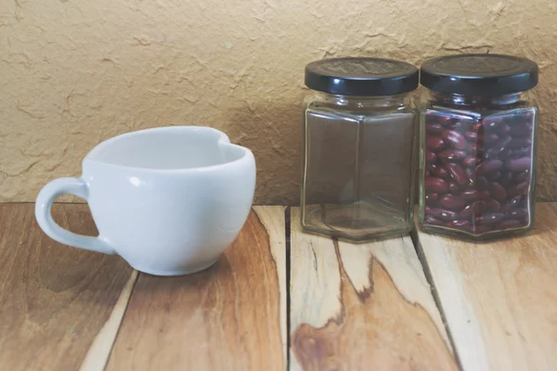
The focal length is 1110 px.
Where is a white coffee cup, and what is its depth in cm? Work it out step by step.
Position in the image: (160, 198)
Edge pixels: (35, 213), (254, 185)
Span in pixels = √((254 - 35)² + (213 - 185)²) = 221 px
True span ≈ 10.8 cm
Distance = focal length · true span / span in pixels = 1110 · 10.8 / 221 = 54.2 cm
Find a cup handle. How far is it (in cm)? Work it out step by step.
Position in the image: (54, 226)
Edge pixels: (46, 185), (91, 250)
Span in pixels = √((91 - 46)² + (250 - 185)²) = 79 px
True span ≈ 3.9 cm
Distance = focal length · true span / span in pixels = 1110 · 3.9 / 79 = 54.8 cm
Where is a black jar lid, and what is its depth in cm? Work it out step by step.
Position in the image: (479, 74)
Edge pixels: (421, 74), (537, 74)
Span in pixels = 537 - 421 = 116 px
True span ≈ 6.0 cm
Distance = focal length · true span / span in pixels = 1110 · 6.0 / 116 = 57.4 cm
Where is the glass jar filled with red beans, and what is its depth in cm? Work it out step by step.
Position in the image: (478, 147)
Edge pixels: (474, 239), (480, 56)
Span in pixels = √((480 - 474)² + (239 - 56)²) = 183 px
True span ≈ 9.8 cm
Distance = focal length · true span / span in pixels = 1110 · 9.8 / 183 = 59.4 cm
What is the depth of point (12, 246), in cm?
61.2
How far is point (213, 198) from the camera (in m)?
0.54
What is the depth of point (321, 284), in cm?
56.1
